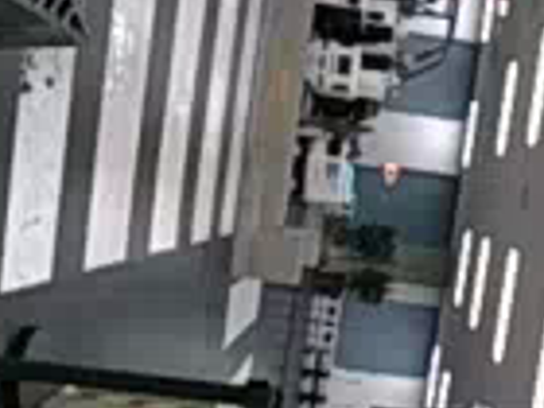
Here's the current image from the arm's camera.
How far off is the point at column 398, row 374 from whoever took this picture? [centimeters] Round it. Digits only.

1239

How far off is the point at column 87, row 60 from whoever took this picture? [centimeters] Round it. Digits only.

324

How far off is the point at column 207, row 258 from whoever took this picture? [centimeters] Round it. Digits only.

599

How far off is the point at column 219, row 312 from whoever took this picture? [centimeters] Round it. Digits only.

673

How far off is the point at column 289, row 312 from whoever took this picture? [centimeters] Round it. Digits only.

1210

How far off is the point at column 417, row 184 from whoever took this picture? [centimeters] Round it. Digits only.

1224

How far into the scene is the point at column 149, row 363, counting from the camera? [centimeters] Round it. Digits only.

470

